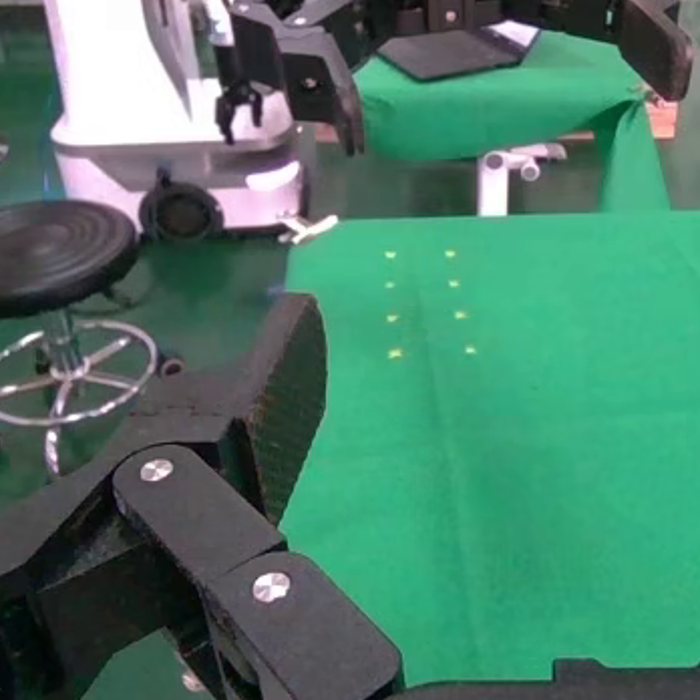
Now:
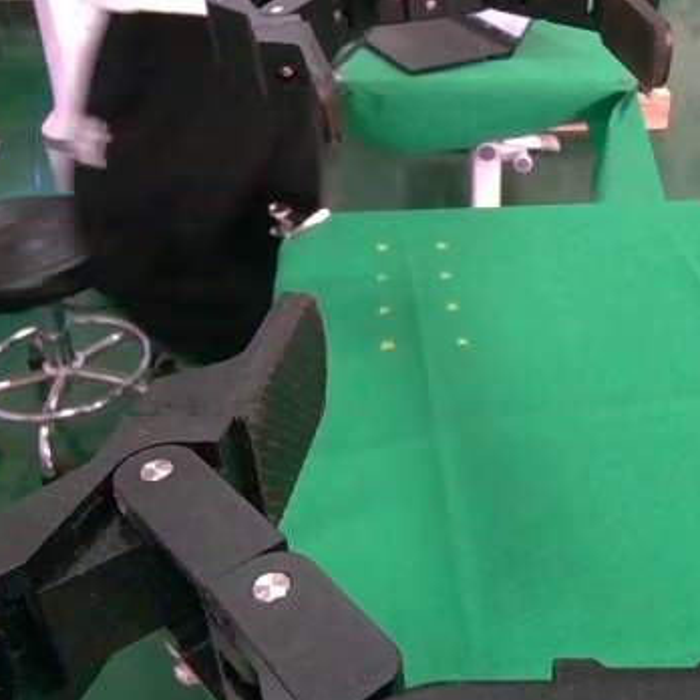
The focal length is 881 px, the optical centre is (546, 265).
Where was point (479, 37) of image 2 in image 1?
[488, 46]
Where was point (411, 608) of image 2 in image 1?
[419, 617]
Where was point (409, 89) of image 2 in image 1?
[418, 98]
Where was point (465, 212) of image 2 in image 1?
[473, 220]
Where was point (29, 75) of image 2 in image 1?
[38, 80]
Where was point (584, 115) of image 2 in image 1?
[591, 124]
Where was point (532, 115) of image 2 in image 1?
[541, 124]
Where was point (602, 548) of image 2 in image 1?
[610, 558]
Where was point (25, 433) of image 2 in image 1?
[31, 438]
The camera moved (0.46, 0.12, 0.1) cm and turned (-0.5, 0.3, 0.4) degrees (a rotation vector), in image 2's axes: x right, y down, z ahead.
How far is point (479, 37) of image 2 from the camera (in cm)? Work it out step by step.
Same point in image 1: (488, 46)
Lens distortion: small
Without the rotation = (488, 46) rotated by (0.5, -0.3, -0.4) degrees = (482, 38)
Disparity in x = 482 − 479 = 3 px, too small to triangulate
Depth ≈ 156.5 cm
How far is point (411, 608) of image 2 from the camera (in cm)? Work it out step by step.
Same point in image 1: (419, 617)
Lens distortion: small
Without the rotation = (419, 617) rotated by (0.5, -0.3, -0.4) degrees = (417, 609)
Disparity in x = 417 − 411 = 6 px, too small to triangulate
Depth ≈ 60.5 cm
